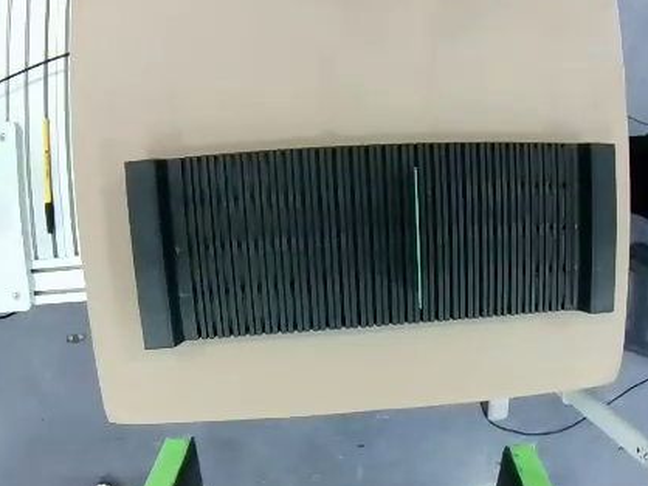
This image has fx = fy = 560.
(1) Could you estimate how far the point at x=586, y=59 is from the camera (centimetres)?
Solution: 55.5
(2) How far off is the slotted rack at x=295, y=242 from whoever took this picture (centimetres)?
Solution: 53.4
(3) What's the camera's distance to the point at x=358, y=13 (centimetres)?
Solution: 53.4
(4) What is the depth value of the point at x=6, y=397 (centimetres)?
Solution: 146.9
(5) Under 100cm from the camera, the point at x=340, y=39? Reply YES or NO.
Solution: YES
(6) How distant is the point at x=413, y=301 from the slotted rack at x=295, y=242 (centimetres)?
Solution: 13.2
